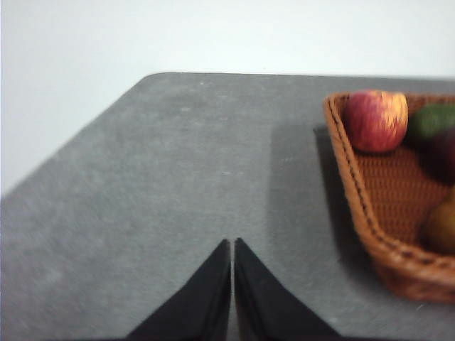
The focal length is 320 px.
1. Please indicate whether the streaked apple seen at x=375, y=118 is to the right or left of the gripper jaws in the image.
right
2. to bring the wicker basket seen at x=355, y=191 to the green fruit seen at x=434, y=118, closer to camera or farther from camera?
farther
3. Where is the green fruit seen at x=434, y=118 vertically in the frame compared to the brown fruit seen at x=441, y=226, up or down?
up
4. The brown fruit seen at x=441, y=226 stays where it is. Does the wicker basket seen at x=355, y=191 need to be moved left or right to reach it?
right
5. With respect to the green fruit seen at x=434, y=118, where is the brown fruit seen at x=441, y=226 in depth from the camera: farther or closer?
closer
